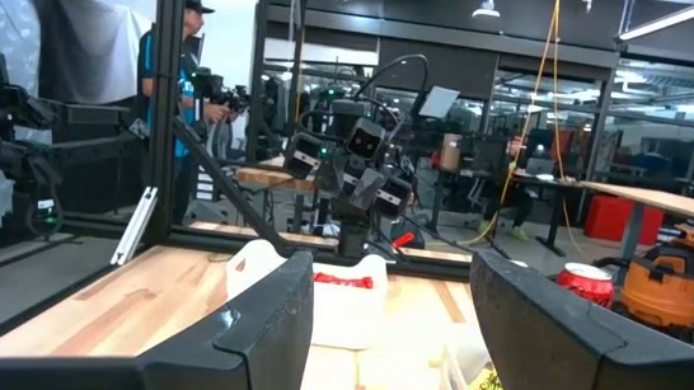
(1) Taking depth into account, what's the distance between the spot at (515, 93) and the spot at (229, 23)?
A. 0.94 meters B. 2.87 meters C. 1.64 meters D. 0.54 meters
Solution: B
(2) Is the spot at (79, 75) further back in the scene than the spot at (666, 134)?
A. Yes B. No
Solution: B
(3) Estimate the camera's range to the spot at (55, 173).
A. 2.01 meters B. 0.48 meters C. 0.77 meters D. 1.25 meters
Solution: C
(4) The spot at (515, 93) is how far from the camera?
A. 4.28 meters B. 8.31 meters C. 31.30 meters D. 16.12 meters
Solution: A
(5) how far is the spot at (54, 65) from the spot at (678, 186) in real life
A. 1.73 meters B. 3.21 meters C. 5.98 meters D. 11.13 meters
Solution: C
